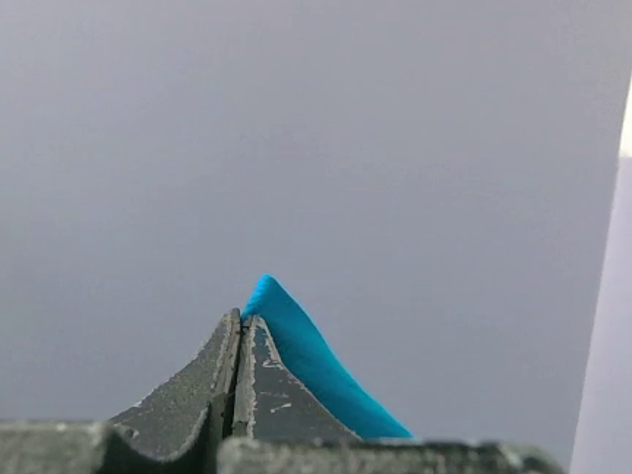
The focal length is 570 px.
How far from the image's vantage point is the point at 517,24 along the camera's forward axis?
946 millimetres

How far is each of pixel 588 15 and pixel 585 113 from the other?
0.16 meters

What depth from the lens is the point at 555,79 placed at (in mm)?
980

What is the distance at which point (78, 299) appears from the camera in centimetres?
71.6

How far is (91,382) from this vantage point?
0.72 m

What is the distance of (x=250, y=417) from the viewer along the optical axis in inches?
3.20

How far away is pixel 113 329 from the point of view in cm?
73.5

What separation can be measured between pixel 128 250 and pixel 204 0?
0.35 metres

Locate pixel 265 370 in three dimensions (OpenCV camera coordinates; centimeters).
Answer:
(-0.9, 2.4, 10.2)

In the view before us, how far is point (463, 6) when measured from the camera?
90.9 centimetres

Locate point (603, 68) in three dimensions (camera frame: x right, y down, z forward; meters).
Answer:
(0.483, -0.284, 1.014)

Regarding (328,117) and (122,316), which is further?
(328,117)

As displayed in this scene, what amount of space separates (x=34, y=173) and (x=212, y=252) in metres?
0.25

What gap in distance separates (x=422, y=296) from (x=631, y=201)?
1.366 feet

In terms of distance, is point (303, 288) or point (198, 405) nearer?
point (198, 405)

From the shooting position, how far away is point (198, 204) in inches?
30.41

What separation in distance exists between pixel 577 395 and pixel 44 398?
2.965ft

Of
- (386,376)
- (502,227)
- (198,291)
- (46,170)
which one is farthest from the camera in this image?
(502,227)

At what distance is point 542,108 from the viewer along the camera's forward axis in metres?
0.98

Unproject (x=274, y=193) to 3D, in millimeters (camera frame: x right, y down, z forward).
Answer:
(-60, -60, 814)

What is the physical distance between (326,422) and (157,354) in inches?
28.55

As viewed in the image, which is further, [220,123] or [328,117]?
[328,117]

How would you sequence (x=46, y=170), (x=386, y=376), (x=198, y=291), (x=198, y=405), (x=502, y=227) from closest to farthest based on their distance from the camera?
(x=198, y=405) → (x=46, y=170) → (x=198, y=291) → (x=386, y=376) → (x=502, y=227)
